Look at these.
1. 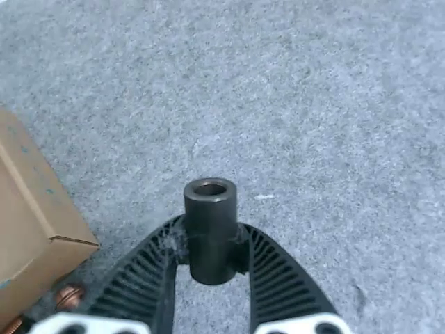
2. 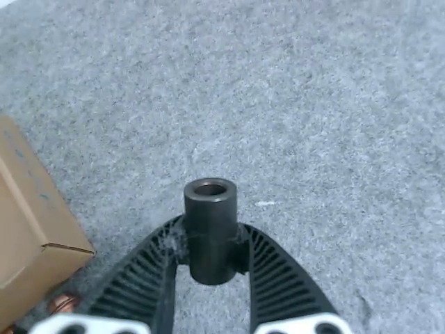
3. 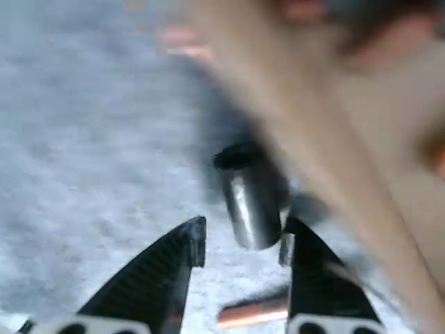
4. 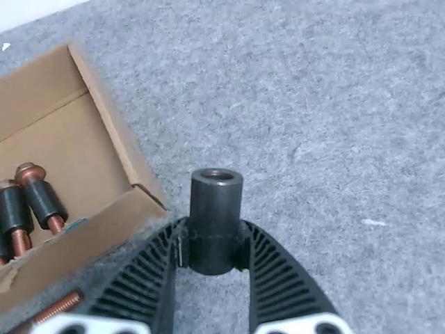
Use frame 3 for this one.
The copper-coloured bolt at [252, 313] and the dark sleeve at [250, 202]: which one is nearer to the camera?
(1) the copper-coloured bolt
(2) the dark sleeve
2
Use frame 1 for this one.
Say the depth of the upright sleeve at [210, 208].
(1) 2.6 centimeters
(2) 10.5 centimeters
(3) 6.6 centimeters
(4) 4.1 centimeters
2
